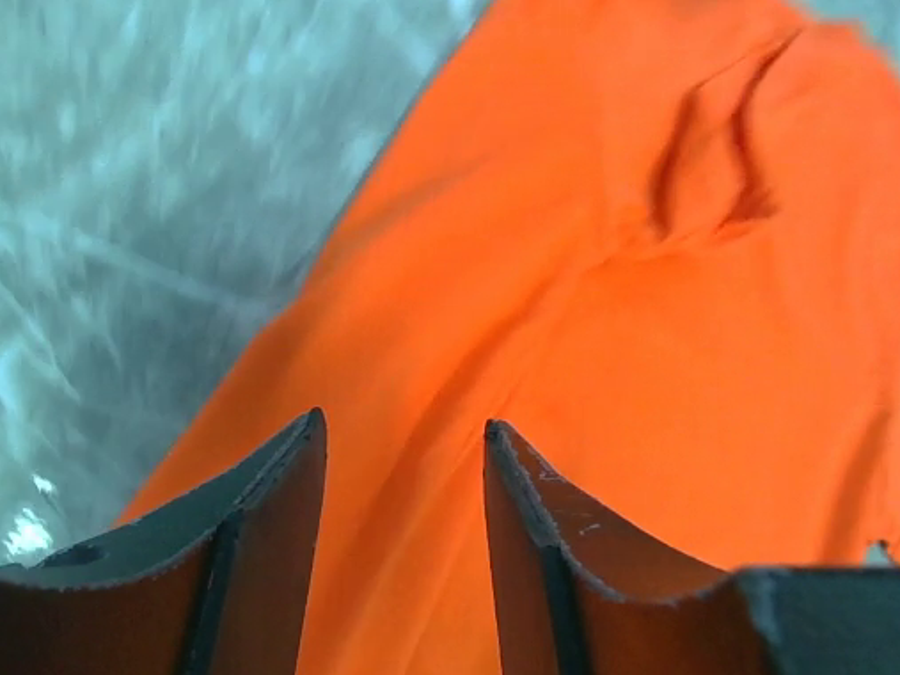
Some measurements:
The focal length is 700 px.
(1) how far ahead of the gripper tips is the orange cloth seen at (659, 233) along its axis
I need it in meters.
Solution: 0.164
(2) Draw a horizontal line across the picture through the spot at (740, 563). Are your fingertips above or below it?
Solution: above
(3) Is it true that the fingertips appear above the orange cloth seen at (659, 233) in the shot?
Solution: no
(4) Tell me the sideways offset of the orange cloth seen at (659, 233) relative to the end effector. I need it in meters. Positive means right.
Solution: 0.108
